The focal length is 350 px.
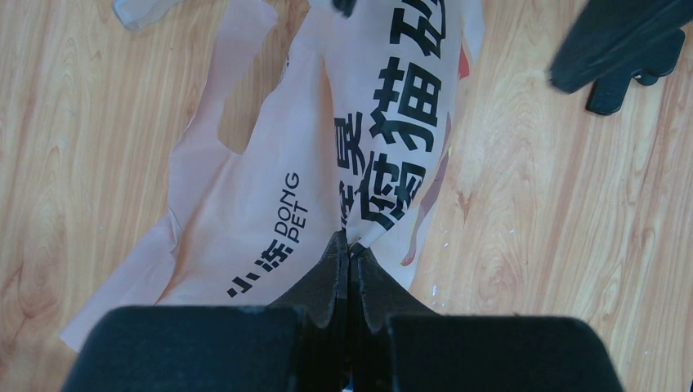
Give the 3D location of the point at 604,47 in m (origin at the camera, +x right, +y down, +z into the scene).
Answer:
(0.063, -0.038, 0.088)

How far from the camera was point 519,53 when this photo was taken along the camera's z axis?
28.2 centimetres

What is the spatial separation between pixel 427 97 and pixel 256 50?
22.4cm

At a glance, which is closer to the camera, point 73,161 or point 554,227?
point 554,227

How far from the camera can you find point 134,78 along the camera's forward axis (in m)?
0.30

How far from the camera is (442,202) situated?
0.940ft

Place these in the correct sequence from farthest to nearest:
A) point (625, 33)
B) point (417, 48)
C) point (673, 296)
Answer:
point (673, 296)
point (417, 48)
point (625, 33)

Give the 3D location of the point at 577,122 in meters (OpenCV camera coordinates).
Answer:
(0.180, -0.061, 0.280)

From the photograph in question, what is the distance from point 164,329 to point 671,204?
36.4cm

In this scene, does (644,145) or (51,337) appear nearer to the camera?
(644,145)

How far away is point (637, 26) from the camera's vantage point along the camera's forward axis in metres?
0.08

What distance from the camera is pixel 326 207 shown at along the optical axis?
0.16 meters

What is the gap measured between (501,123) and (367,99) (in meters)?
0.20

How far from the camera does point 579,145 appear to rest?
0.28 m

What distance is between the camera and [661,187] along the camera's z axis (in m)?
0.28

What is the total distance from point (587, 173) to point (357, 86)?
0.809 ft

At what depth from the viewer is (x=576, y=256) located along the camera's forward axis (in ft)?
0.92

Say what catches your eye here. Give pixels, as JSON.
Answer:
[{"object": "bag", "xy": [287, 188]}]
